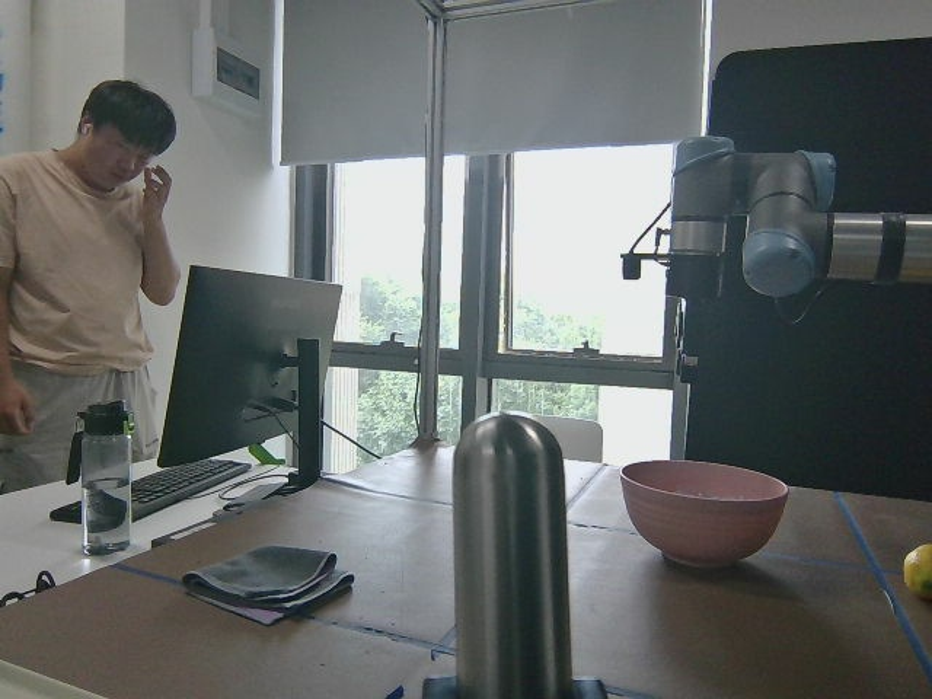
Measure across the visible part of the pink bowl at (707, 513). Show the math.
Real size ≈ 16.7 cm
Opposite edges: (627, 506), (777, 522)
Apparent size = √((777 - 627)² + (522 - 506)²) = 151 px
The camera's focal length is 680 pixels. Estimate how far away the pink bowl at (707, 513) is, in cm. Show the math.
Depth = focal length · real size / apparent size = 680 · 16.7 / 151 = 75.2 cm
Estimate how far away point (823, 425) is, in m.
2.065
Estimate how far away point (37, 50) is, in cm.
223.2
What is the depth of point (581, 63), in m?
2.518
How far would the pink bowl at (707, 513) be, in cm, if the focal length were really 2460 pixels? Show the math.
Depth = focal length · real size / apparent size = 2460 · 16.7 / 151 = 272.1 cm
